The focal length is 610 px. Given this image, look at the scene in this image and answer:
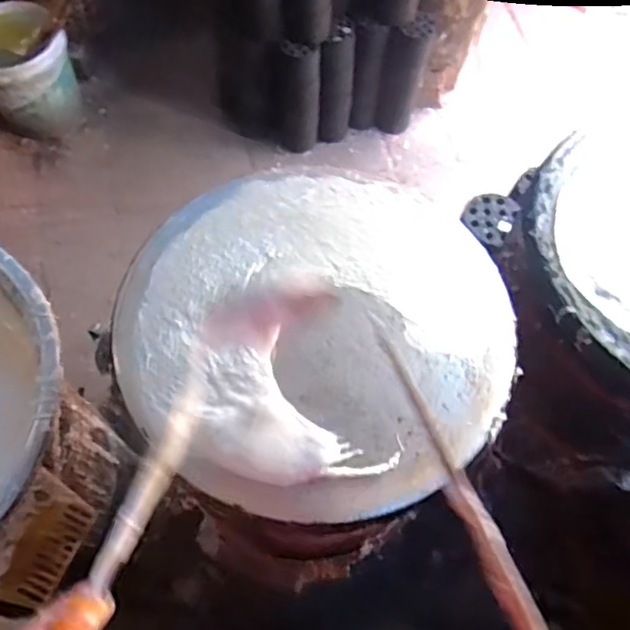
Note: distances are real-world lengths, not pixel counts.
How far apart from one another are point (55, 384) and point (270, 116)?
1170 mm

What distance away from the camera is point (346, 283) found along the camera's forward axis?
0.585 m

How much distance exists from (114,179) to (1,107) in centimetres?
33.3

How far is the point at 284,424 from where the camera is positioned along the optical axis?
1.637 feet

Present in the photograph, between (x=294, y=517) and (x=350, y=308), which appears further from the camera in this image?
(x=350, y=308)

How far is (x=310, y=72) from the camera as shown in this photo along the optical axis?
1533 mm

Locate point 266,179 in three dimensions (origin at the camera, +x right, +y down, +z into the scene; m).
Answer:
(-0.053, -0.147, 0.658)

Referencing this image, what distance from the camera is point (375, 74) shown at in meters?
1.627

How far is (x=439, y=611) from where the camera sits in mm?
1190

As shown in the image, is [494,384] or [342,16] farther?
[342,16]

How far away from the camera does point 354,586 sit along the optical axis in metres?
1.258

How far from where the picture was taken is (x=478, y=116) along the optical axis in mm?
1816

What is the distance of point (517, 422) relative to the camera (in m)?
0.887

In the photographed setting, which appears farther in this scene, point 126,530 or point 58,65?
point 58,65

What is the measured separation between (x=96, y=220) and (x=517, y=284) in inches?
52.33

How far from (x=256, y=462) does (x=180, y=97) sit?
147.4 cm

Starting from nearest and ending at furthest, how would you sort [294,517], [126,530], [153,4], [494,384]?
[126,530] < [294,517] < [494,384] < [153,4]

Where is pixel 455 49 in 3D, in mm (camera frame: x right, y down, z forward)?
(383, -724, 1660)

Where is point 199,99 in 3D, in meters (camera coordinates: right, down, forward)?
(-0.328, -0.612, 1.721)

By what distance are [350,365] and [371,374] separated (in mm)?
21

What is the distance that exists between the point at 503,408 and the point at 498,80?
5.362ft

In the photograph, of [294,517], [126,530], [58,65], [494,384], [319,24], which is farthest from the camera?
[58,65]

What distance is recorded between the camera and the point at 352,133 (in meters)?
1.805
